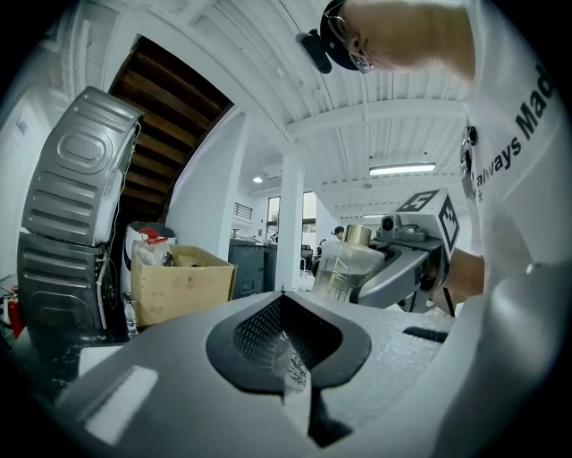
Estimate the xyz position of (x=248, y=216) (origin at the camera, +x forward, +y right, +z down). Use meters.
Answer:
(4.500, -1.321, -0.393)

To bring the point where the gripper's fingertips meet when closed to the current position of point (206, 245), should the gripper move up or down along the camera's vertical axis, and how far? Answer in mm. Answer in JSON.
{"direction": "down", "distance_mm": 105}

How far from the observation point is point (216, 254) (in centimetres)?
98.2

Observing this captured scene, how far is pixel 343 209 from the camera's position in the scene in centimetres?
482.1

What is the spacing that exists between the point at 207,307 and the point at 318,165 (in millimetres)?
2915

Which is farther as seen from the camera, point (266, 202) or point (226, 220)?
point (266, 202)

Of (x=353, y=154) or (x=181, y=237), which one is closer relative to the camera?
(x=181, y=237)

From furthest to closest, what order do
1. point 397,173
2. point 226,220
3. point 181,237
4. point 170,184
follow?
point 397,173 → point 170,184 → point 181,237 → point 226,220

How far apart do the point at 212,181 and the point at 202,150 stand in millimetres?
912

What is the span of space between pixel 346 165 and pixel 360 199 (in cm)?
203.8

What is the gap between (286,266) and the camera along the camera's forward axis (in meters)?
1.64

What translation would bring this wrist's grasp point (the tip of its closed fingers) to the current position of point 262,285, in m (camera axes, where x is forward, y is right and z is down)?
(1.471, -0.310, 0.671)

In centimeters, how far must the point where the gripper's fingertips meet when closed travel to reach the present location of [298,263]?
165.9

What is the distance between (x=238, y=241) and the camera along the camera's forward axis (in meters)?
1.31

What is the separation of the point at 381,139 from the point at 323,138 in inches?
37.75

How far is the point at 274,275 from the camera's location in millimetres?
1818

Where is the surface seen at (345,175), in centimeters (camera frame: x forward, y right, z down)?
(289.9, 137.6, -121.4)

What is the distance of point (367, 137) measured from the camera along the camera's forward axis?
1.45m

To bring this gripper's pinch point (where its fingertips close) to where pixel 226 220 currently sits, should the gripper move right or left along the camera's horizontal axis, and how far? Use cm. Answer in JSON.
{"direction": "left", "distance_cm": 50.2}

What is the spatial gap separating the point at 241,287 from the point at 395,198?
487.8cm

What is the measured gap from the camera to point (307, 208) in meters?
5.12

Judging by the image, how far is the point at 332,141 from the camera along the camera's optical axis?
6.358ft

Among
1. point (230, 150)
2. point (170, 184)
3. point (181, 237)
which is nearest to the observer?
point (230, 150)

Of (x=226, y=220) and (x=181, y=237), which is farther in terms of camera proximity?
(x=181, y=237)

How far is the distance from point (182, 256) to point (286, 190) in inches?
57.72

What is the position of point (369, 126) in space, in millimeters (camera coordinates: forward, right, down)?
(1495, 1197, -1460)

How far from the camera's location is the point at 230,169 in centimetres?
111.2
